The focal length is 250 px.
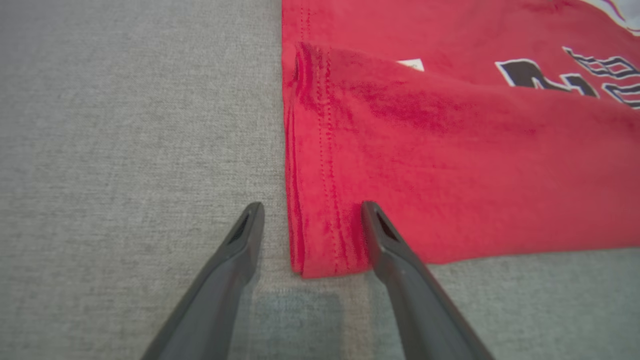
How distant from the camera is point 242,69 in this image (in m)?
0.137

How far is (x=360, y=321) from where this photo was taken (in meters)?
0.090

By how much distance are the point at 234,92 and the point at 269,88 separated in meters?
0.018

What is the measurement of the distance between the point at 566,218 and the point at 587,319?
4.4 centimetres

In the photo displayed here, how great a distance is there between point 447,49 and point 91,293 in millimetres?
218

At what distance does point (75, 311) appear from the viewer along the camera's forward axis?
82 millimetres

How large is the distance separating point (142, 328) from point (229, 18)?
0.175 m

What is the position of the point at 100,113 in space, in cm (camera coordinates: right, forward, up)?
(-10.6, 11.6, 3.0)

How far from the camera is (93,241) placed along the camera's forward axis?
0.091 meters

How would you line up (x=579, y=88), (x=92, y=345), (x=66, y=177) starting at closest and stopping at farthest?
1. (x=92, y=345)
2. (x=66, y=177)
3. (x=579, y=88)

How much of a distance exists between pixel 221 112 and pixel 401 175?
0.091m

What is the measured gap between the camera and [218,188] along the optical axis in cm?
10.4

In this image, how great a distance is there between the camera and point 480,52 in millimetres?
160

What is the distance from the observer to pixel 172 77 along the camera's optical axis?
0.428 ft

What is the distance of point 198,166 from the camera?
0.108m

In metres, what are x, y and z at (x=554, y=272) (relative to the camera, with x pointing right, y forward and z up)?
(0.105, 0.105, -0.044)

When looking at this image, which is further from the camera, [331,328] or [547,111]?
[547,111]

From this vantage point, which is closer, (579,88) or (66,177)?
(66,177)

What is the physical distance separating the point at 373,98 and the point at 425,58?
62mm

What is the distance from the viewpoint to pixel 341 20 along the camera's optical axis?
0.512 ft

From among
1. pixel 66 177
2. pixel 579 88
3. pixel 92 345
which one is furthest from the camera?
pixel 579 88

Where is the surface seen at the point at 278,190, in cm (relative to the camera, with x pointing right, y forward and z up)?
(-1.7, 10.6, -0.7)

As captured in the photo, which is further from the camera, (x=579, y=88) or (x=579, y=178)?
(x=579, y=88)
